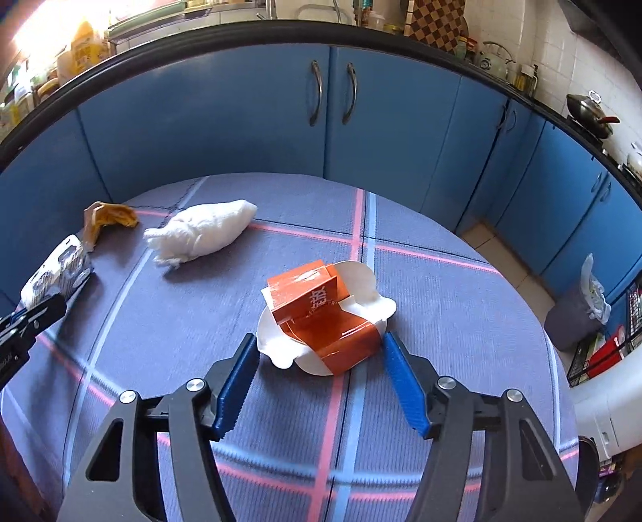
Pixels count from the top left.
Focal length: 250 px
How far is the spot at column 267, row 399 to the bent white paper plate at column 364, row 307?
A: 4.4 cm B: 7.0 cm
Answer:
B
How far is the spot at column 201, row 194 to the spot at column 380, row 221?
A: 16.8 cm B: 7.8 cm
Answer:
A
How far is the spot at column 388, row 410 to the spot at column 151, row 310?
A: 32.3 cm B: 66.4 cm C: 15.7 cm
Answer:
C
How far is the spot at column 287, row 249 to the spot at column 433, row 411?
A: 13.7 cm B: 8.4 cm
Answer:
A
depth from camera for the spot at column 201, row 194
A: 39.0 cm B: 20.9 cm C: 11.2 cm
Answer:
B
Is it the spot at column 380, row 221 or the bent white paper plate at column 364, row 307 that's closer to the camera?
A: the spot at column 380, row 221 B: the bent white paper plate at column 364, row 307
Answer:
B
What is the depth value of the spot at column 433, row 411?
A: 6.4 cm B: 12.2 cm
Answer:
A
